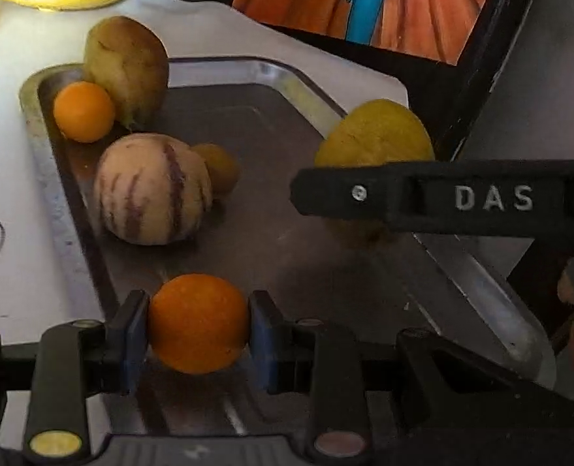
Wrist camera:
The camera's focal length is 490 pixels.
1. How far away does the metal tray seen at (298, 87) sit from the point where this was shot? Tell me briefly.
Roughly 34.3 centimeters.
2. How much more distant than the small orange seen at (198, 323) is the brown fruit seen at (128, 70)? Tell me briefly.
11.1 centimeters more distance.
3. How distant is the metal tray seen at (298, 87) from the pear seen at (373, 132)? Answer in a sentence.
It comes to 16.3 centimeters.
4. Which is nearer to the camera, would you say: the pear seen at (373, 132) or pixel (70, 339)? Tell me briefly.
Going with pixel (70, 339).
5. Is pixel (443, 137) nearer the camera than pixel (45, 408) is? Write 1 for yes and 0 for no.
0
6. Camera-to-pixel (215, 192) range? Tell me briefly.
Estimated at 23.4 centimeters.
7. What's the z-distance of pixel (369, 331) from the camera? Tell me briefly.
Around 21.1 centimeters.
